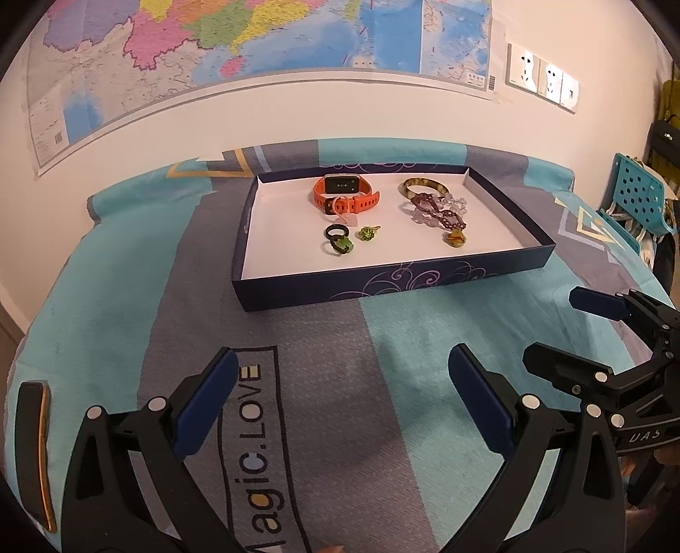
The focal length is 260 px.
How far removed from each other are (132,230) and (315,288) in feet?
0.969

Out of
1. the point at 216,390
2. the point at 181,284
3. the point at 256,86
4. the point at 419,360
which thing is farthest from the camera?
the point at 256,86

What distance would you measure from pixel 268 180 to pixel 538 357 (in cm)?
31.6

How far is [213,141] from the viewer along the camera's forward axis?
1.064 feet

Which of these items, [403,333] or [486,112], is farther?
[486,112]

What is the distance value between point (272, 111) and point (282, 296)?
0.293 metres

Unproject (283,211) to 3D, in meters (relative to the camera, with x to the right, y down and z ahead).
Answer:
(-0.064, -0.069, 0.278)

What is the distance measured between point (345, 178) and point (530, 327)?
24.9cm

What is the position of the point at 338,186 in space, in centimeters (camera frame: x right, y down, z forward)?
(-0.4, -10.4, 29.9)

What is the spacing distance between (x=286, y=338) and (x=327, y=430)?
0.067m

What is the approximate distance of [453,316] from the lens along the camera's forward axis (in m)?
0.181

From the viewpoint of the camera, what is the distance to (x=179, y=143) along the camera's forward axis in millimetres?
312

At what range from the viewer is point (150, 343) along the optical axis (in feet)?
0.509

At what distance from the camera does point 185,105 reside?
0.276m

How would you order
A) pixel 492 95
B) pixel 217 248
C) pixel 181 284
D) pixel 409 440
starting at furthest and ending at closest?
pixel 492 95 > pixel 217 248 > pixel 181 284 > pixel 409 440

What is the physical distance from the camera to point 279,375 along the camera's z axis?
0.487 feet

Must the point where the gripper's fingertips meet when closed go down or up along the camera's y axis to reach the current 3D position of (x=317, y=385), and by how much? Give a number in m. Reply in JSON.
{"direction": "down", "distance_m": 0.031}

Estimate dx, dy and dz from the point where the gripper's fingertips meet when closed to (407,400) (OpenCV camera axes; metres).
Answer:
(0.038, 0.039, 0.006)

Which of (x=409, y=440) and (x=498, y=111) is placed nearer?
(x=409, y=440)

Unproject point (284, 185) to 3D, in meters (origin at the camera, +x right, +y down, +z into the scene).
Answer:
(-0.070, -0.108, 0.304)

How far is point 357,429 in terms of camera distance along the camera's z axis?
0.410 ft

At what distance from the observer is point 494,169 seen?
405 mm

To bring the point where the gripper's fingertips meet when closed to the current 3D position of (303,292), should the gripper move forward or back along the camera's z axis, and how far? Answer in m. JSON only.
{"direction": "forward", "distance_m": 0.048}

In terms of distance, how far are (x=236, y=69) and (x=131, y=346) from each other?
36.0 cm

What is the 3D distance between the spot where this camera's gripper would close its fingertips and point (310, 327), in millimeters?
50

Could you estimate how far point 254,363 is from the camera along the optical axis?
15.3 cm

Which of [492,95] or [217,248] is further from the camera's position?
[492,95]
